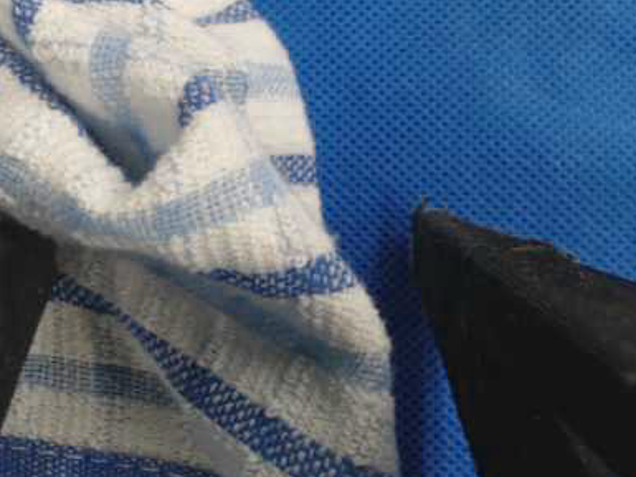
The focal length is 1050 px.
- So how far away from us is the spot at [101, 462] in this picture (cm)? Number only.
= 14
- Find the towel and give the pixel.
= [119, 144]
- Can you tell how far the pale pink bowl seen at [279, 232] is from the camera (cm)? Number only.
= Pale pink bowl not visible
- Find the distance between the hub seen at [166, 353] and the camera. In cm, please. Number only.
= Hub not found
